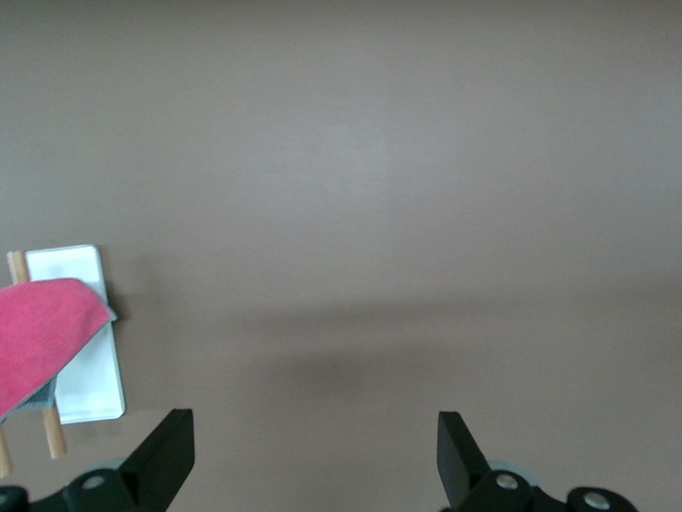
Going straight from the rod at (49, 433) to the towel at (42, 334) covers 12 cm.
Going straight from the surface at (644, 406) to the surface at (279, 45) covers 67 cm.
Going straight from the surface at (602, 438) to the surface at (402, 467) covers 27 cm.
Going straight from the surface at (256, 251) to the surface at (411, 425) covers 32 cm.
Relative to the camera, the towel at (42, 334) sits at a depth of 46 cm.
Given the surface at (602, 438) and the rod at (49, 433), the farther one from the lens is the surface at (602, 438).
